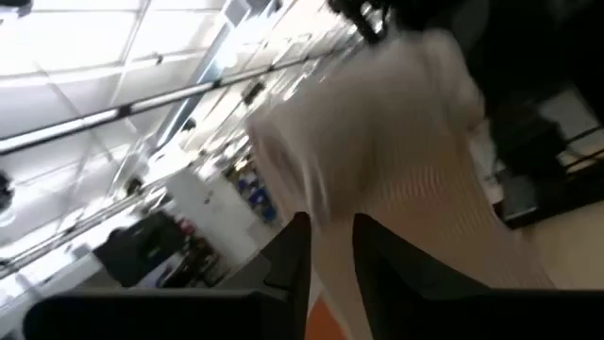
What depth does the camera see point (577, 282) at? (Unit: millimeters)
About 363 millimeters
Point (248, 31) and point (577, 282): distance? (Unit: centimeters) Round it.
About 394 centimeters
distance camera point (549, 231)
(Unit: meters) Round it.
About 0.46 meters
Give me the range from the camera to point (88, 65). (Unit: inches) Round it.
About 109 inches
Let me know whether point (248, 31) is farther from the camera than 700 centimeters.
No
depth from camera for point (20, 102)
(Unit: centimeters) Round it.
About 256 centimeters
